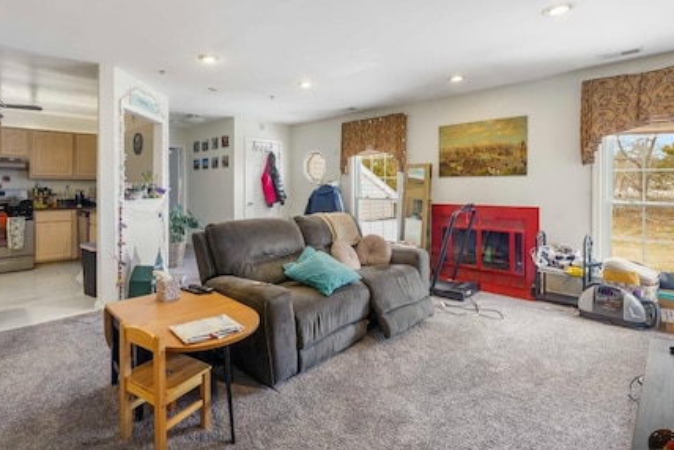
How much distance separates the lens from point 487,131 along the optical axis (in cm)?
470

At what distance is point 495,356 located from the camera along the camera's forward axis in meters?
2.95

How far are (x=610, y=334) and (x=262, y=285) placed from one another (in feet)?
9.75

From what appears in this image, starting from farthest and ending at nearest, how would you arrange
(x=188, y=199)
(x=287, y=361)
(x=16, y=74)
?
(x=188, y=199)
(x=16, y=74)
(x=287, y=361)

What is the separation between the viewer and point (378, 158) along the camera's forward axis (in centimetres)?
596

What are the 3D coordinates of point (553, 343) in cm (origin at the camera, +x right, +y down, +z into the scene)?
(163, 90, 323)

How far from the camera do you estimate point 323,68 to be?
3610mm

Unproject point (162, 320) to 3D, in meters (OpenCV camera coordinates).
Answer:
(-0.88, 0.47, 1.74)

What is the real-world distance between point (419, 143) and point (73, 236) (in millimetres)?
5522

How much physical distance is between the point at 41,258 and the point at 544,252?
6.68 metres

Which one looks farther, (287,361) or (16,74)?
(16,74)

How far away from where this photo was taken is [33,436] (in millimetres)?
1662

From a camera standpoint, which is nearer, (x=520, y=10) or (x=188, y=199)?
(x=520, y=10)

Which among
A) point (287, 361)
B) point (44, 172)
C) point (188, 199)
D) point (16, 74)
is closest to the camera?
point (287, 361)

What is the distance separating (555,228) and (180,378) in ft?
13.6

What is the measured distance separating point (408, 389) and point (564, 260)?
2661mm

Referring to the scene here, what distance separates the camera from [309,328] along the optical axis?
95.8 inches

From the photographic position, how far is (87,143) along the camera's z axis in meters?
5.44

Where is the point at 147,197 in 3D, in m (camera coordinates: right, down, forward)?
(-2.23, -0.33, 3.91)

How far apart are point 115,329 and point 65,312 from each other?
200 cm

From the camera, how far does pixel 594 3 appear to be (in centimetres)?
257

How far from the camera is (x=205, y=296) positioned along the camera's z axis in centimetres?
216

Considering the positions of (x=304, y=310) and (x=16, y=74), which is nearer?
(x=304, y=310)
